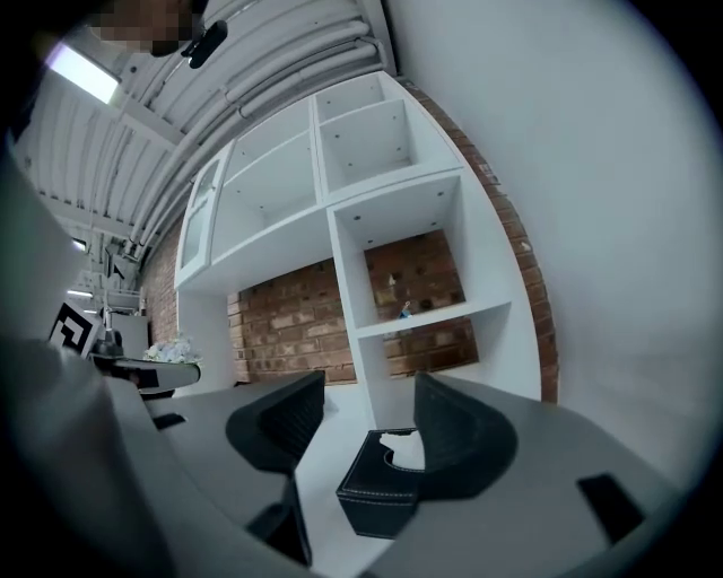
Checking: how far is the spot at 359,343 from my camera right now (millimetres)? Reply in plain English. I'd say 271 mm.
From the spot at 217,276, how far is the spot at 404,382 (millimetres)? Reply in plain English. The distance is about 684 mm.
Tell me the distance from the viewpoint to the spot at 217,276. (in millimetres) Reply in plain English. Estimated at 468 mm.
